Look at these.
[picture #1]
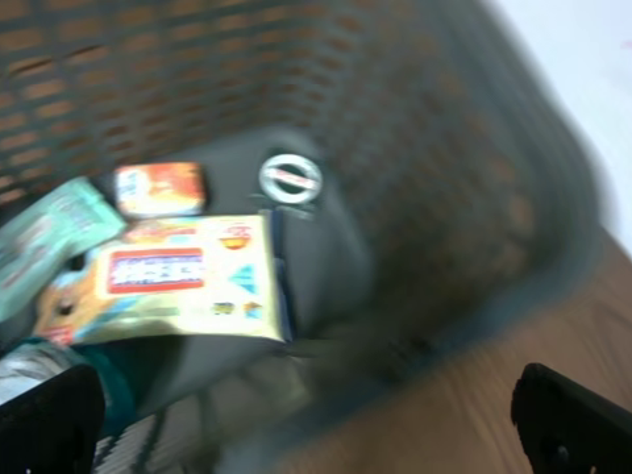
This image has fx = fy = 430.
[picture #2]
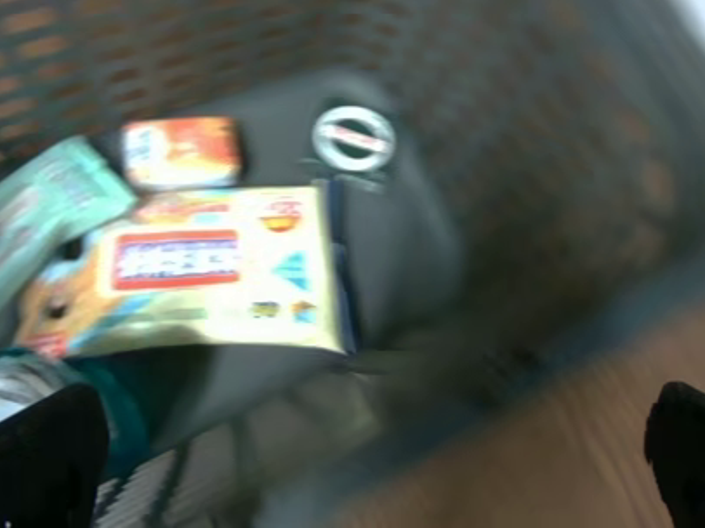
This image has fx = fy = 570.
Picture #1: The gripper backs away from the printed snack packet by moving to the right.
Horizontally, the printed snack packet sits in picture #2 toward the left.
